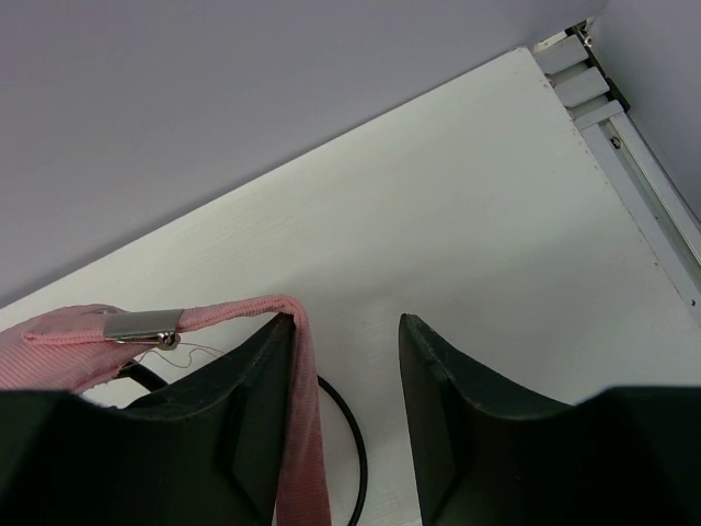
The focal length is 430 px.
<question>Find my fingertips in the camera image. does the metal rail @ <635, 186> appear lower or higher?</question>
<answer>higher</answer>
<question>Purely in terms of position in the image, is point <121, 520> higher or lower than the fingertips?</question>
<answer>lower</answer>
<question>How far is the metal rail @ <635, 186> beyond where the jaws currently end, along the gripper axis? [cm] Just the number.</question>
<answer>15</answer>
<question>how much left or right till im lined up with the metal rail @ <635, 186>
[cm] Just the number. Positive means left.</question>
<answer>-20</answer>
